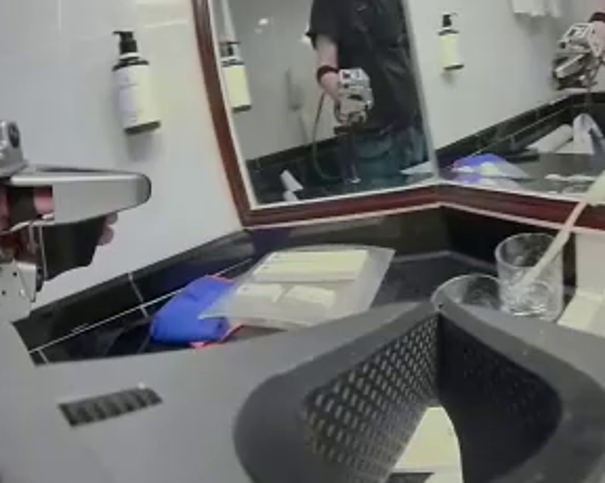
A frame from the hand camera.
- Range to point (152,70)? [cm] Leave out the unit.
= 54
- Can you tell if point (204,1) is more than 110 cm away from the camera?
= no
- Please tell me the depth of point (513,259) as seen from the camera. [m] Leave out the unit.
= 0.33
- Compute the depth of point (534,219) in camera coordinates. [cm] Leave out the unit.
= 33
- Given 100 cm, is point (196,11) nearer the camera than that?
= yes
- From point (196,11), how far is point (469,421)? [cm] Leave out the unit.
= 68
